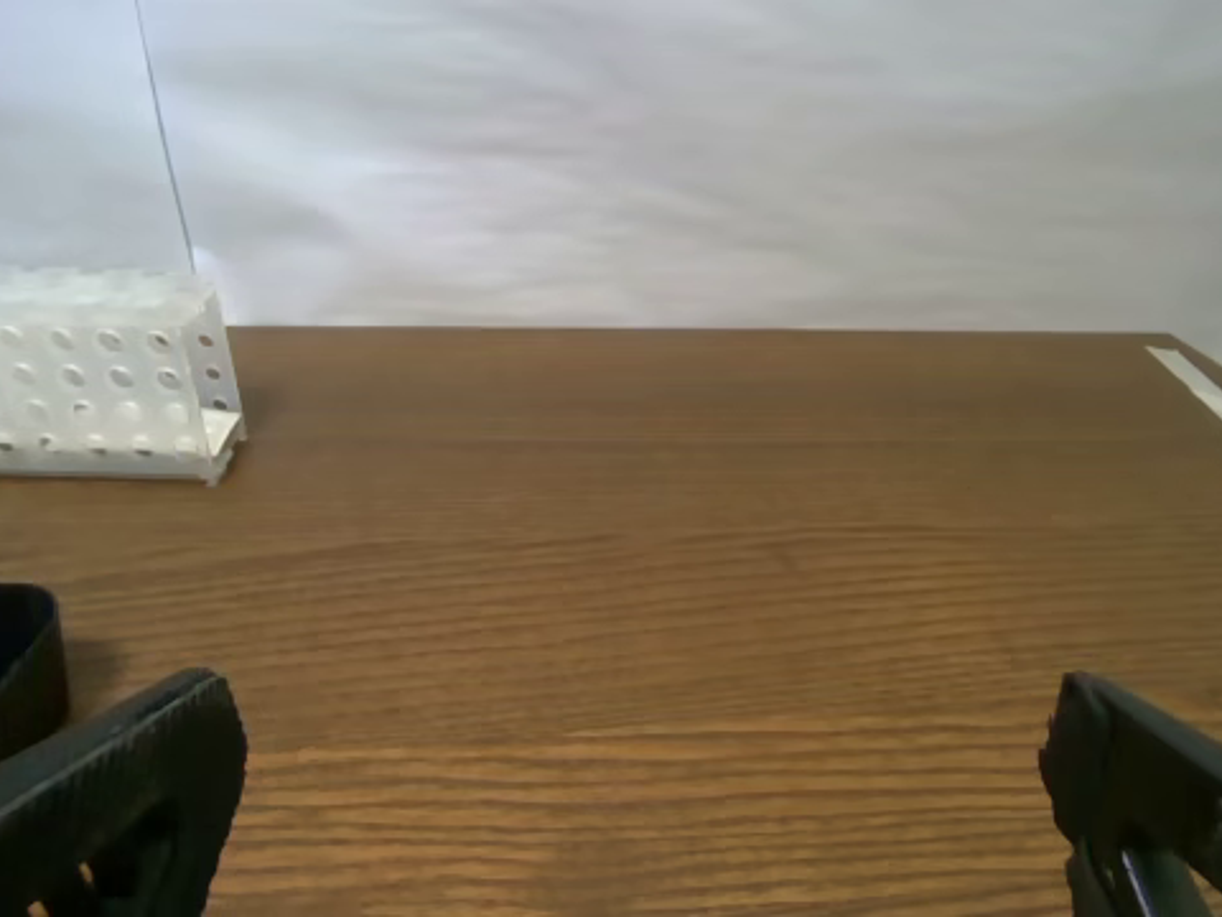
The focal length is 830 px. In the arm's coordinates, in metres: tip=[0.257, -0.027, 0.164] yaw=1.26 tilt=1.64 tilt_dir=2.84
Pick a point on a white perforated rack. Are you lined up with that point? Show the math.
White perforated rack: at (14, 370)
Spot straight below the gripper: below the picture
Gap right in the picture ~ -0.327 m
Gap up in the picture ~ 0.282 m
Picture right, in the arm's axes = (cos(yaw), sin(yaw)) = (cos(1.26), sin(1.26)) = (0.306, 0.952)
Picture up, in the arm's axes = (-sin(yaw), cos(yaw)) = (-0.952, 0.306)
Move = gap right * picture right + gap up * picture up = -0.327 * (0.306, 0.952) + 0.282 * (-0.952, 0.306) = (-0.369, -0.225) m
New position = tip + move = (0.257, -0.027) + (-0.369, -0.225) = (-0.112, -0.252) m
Length of the move = sqrt((-0.369)**2 + (-0.225)**2) = 0.432 m
Lined up (within 0.02 m)? 0.432 >= 0.02, so no
